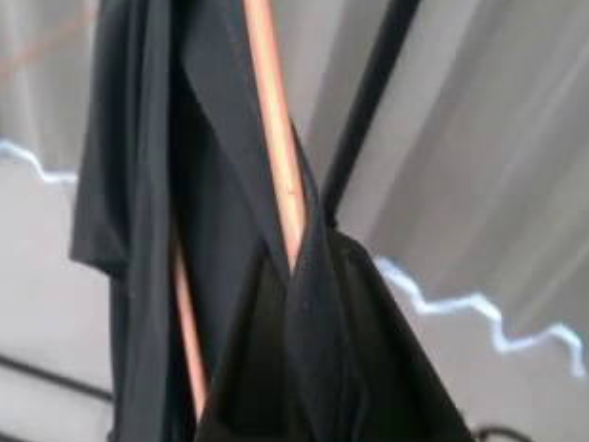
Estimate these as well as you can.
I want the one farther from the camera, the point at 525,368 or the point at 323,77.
The point at 525,368 lies farther out.
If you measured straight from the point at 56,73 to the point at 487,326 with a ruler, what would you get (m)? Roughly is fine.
It comes to 1.1 m.
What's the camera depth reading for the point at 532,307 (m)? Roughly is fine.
Looks like 1.4 m.
